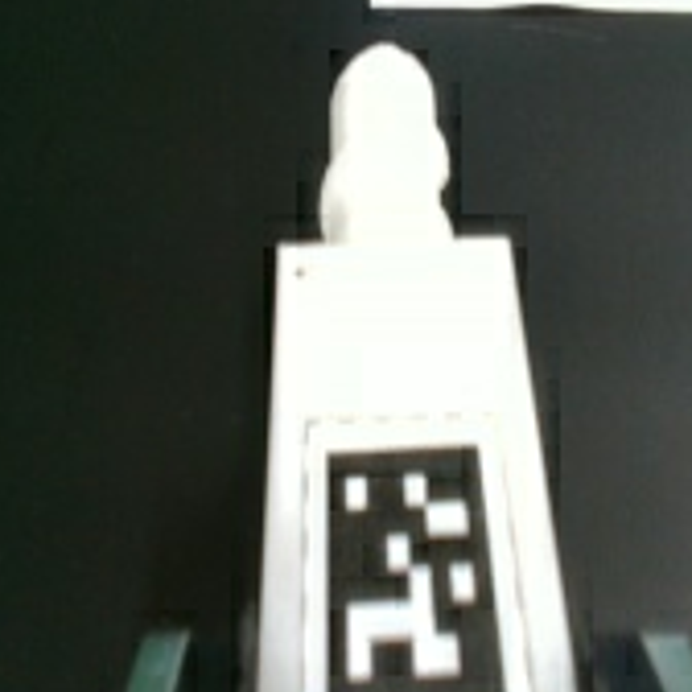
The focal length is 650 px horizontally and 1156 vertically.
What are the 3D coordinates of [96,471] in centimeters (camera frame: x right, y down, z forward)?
(-4.7, 1.3, 12.5)

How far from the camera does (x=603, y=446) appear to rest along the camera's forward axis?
0.408 feet

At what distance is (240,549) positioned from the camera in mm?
118

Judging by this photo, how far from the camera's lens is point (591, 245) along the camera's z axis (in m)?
0.14

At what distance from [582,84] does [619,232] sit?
0.105ft

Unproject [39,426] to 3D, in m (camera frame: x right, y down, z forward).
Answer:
(-0.060, 0.009, 0.129)

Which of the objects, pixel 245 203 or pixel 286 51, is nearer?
pixel 245 203

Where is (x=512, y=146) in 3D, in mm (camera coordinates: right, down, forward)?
(41, -28, 159)

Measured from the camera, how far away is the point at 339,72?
172 mm

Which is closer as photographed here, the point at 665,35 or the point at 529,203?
the point at 529,203

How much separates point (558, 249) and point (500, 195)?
0.051 ft

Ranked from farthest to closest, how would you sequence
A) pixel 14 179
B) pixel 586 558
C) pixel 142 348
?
pixel 14 179, pixel 142 348, pixel 586 558

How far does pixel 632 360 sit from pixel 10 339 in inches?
5.06

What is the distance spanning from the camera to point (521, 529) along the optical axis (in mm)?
66

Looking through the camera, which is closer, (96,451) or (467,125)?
(96,451)

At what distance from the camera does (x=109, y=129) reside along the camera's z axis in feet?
0.54

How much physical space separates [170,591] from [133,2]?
10.9cm

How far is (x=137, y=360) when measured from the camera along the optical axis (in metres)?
0.14

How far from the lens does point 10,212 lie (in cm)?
15.3

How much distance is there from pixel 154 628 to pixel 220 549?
0.01 m

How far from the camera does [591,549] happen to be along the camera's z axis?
0.12 meters

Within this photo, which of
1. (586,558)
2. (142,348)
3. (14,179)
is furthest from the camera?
(14,179)

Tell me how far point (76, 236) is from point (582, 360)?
112 mm
